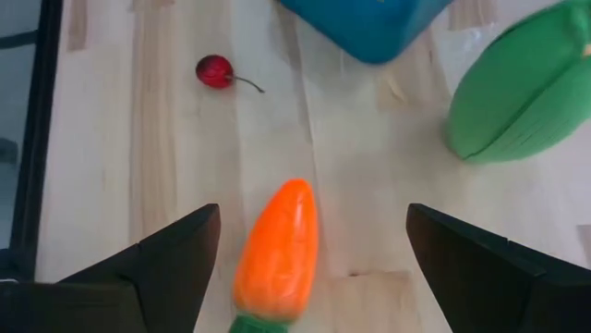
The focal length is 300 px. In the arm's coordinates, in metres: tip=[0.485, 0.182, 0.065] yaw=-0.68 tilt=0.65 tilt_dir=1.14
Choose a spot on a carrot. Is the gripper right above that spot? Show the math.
Carrot: pixel (282, 244)
Going straight down, the gripper lands at: (332, 228)
Error right in the image ≈ -0.022 m
Error up in the image ≈ -0.010 m
Image right, in the arm's axes = (cos(yaw), sin(yaw)) = (cos(-0.68), sin(-0.68)) = (0.778, -0.629)
Image up, in the arm's axes = (-sin(yaw), cos(yaw)) = (0.629, 0.778)
Move = error right * image right + error up * image up = -0.022 * (0.778, -0.629) + (-0.010) * (0.629, 0.778) = (-0.023, 0.006) m
Target = tip + move = (0.485, 0.182) + (-0.023, 0.006) = (0.462, 0.188) m
Length of the move = sqrt((-0.023)^2 + 0.006^2) = 0.024 m
Lined up (within 0.02 m)? 0.024 >= 0.02, so no
